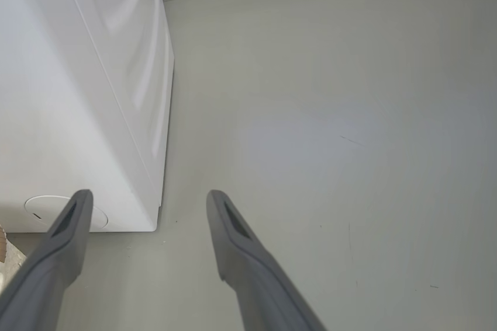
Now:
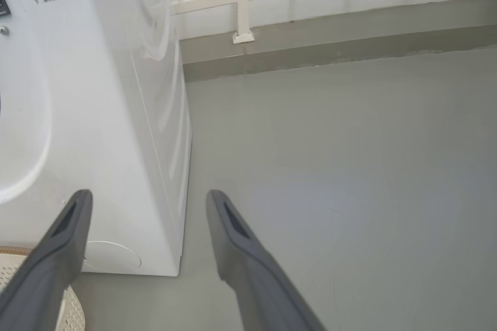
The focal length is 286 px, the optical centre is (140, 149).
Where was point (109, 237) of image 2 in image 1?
[59, 191]
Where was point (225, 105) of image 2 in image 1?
[214, 23]
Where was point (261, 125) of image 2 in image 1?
[257, 43]
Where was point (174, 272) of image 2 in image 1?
[151, 228]
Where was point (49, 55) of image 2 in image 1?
out of view
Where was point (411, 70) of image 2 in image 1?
out of view
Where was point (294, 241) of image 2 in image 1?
[300, 179]
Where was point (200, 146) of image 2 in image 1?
[184, 74]
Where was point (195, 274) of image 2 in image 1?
[178, 226]
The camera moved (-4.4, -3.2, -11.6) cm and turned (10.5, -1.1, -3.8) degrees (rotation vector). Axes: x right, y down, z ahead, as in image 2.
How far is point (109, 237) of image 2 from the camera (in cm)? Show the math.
Same point in image 1: (59, 191)
Lens distortion: small
With the camera's turn undone = (59, 191) rotated by (-10.5, 1.1, 3.8) degrees = (57, 241)
Shift in x = 57 - 109 = -52 px
Pixels from centre = 57 - 140 = -83 px
Depth = (focal length * move right - pixels from centre * move ahead) / shift = (286 * (-4.4) - (-83) * (-11.6)) / (-52) = (-1258.4 - 962.8) / (-52) = -2221.2 / (-52) = 42.7 cm
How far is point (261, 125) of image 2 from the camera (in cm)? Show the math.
Same point in image 1: (257, 43)
Lens distortion: small
With the camera's turn undone = (257, 43) rotated by (-10.5, 1.1, 3.8) degrees = (263, 106)
Shift in y = 106 - 125 = -19 px
Pixels from centre = 106 - 149 = -43 px
Depth = (focal length * move down - pixels from centre * move ahead) / shift = (286 * (-3.2) - (-43) * (-11.6)) / (-19) = (-915.2 - 498.8) / (-19) = -1414 / (-19) = 74.4 cm
